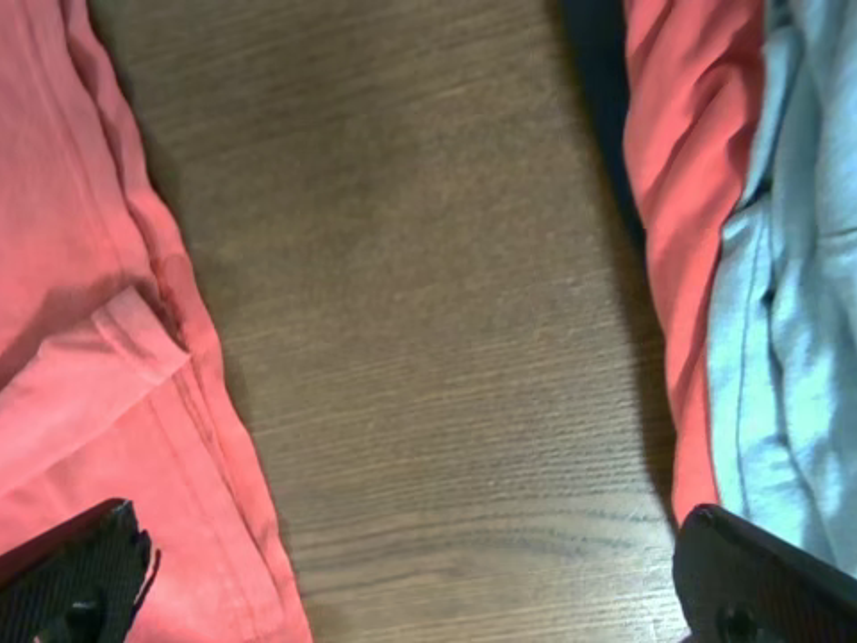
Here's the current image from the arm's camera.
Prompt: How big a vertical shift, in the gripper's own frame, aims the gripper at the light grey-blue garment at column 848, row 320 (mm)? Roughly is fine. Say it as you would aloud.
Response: Twelve millimetres up

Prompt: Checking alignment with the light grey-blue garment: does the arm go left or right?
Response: Right

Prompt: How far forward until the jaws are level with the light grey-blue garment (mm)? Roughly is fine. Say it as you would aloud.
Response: Fifty-nine millimetres

